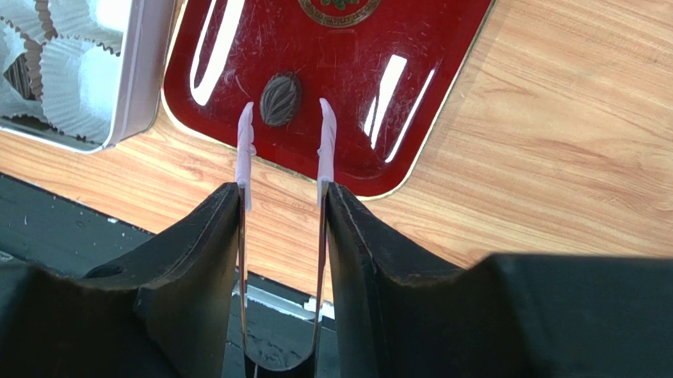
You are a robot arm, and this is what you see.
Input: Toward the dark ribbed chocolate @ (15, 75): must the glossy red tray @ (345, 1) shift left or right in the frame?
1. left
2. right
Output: 1. left
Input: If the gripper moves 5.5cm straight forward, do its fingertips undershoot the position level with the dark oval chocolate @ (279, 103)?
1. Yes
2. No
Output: 1. Yes
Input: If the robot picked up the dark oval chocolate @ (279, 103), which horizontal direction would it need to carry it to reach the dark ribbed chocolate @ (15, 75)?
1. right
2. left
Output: 2. left
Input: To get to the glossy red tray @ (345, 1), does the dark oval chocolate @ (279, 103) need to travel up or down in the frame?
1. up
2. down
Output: 1. up
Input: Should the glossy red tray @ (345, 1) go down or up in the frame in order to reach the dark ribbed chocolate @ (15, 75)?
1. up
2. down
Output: 2. down
